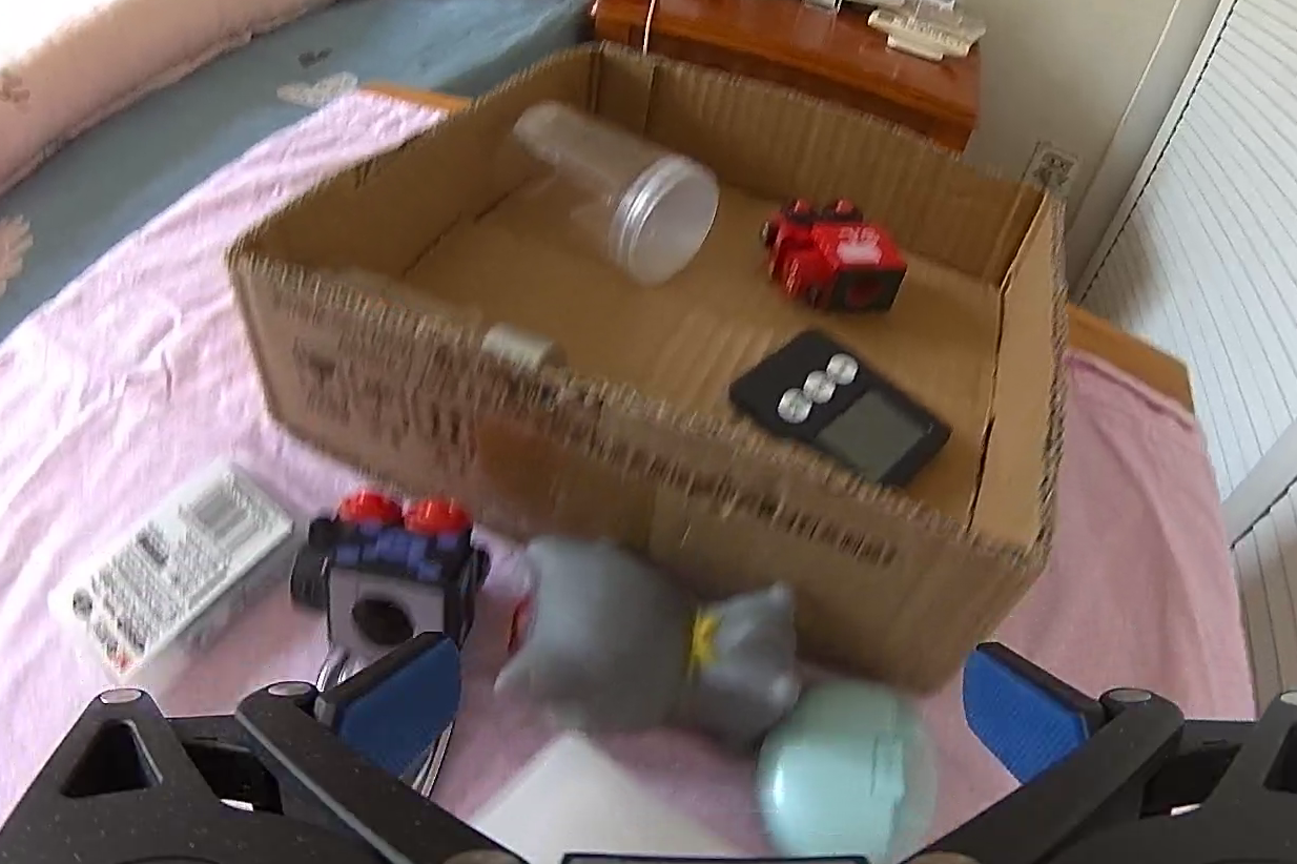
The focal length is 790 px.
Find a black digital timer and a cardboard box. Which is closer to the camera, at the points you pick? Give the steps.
Black digital timer: at (814, 394), depth ≈ 27.7 cm
Cardboard box: at (884, 584), depth ≈ 19.6 cm
Depths: 19.6 < 27.7
Answer: cardboard box
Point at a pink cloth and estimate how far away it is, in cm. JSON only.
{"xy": [124, 385], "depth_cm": 25.4}
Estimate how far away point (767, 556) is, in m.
0.204
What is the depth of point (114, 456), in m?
0.235
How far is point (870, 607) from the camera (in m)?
0.203
